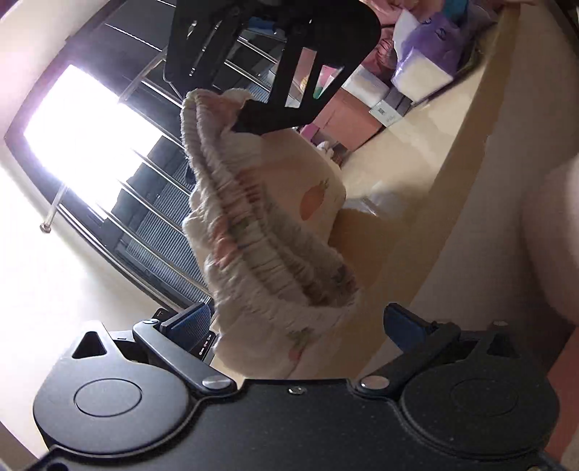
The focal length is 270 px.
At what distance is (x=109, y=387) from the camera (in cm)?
4.7

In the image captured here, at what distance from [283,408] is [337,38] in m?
0.154

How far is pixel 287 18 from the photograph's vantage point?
0.100 m

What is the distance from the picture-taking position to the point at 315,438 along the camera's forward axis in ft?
0.137

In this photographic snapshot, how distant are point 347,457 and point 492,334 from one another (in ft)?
0.226

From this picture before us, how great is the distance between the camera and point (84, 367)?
0.168 feet

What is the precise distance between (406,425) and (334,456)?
0.017m

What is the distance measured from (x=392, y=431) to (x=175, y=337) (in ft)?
0.303

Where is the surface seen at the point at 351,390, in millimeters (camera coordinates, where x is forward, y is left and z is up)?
(57, -13, -36)

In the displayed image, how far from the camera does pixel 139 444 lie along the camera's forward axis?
3.4cm

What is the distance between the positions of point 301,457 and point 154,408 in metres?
0.033

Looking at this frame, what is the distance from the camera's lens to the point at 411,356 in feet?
0.230

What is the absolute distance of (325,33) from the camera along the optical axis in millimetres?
107

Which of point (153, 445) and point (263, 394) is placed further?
point (263, 394)

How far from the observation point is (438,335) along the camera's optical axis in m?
0.080

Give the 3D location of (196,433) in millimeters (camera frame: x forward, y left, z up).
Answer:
(41, 20, -39)

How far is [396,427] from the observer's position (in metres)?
0.043

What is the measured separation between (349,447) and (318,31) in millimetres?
159

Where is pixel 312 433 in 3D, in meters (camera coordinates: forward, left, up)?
(0.043, -0.003, -0.038)
